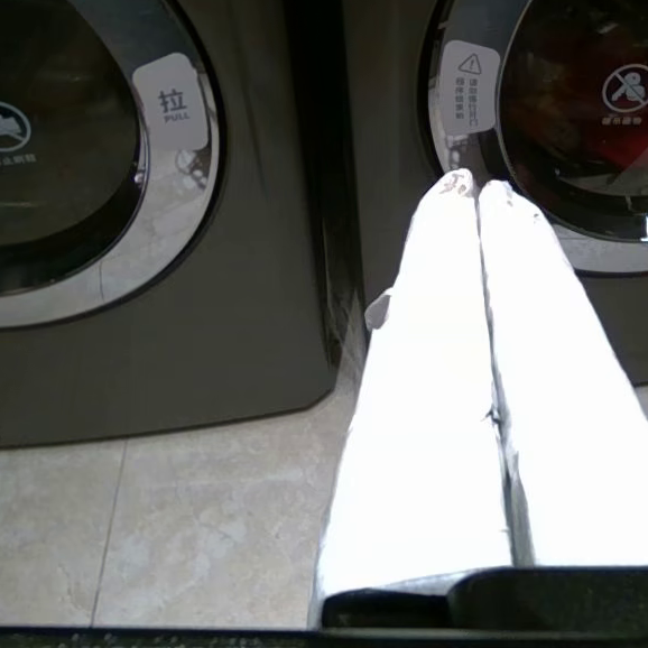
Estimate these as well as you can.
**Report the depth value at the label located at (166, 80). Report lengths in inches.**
roughly 25.5 inches

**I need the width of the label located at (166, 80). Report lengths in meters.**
roughly 0.056 meters

